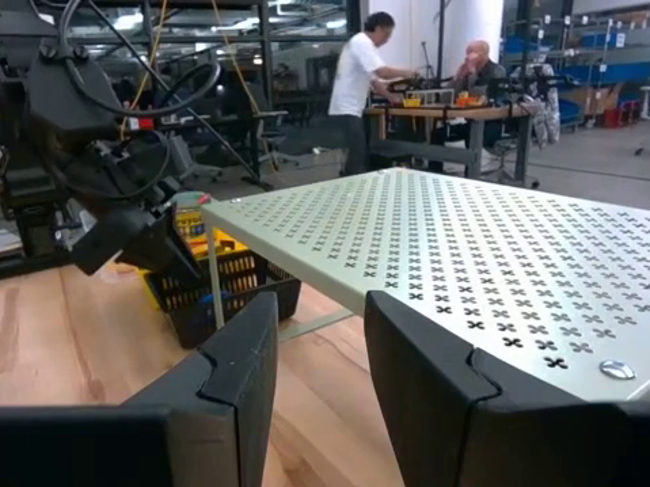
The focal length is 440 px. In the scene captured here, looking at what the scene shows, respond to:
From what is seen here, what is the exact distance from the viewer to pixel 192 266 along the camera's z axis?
443mm

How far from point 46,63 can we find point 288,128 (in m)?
4.70

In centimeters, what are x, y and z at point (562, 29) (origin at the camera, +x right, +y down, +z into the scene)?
(238.3, -216.3, 460.9)

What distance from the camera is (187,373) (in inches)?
2.55

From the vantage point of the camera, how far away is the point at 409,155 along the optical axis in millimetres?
3548

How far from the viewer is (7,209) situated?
598 millimetres

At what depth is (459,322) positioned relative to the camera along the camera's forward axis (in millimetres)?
189

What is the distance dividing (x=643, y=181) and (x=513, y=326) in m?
4.24

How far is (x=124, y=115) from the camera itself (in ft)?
1.09

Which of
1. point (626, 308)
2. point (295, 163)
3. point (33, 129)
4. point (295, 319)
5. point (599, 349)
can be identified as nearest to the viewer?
point (599, 349)

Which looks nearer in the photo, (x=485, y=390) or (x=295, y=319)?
(x=485, y=390)

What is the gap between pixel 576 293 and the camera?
0.697ft

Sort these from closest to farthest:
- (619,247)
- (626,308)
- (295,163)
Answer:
(626,308) < (619,247) < (295,163)

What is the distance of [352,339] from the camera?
0.46 m

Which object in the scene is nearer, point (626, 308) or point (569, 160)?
point (626, 308)

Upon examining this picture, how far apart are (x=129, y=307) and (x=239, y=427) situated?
1.718 ft

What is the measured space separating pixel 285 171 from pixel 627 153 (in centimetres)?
341.1

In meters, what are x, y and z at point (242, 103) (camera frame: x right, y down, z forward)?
(-0.851, -1.429, 4.457)

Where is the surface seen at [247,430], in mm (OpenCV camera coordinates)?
(-12, 28, 66)

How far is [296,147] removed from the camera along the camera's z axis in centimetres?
493.8

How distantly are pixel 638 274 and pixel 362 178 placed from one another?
0.27 m

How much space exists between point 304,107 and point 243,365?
5046 mm
